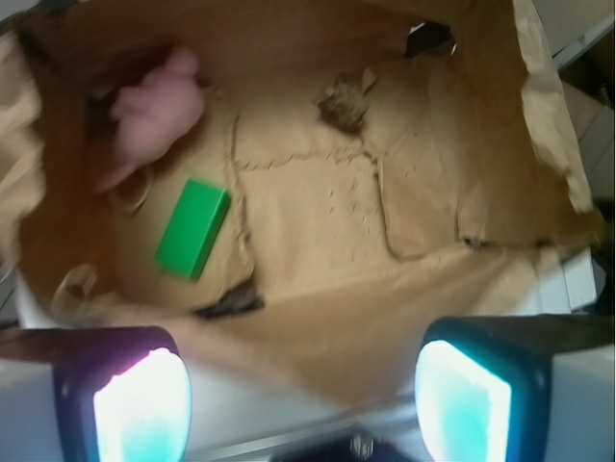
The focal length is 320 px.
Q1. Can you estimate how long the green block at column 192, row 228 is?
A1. 68 mm

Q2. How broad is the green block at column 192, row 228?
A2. 33 mm

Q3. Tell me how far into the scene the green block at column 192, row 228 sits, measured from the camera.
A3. 214 mm

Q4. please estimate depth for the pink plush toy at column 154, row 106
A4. 204 mm

